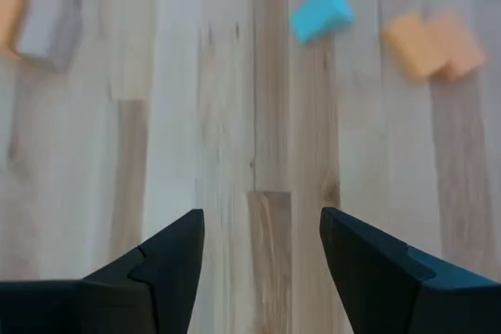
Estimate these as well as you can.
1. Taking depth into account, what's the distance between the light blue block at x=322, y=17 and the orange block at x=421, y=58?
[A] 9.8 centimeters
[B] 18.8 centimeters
[A]
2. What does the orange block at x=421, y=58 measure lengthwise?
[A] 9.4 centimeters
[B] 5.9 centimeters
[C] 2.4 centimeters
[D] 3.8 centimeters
[B]
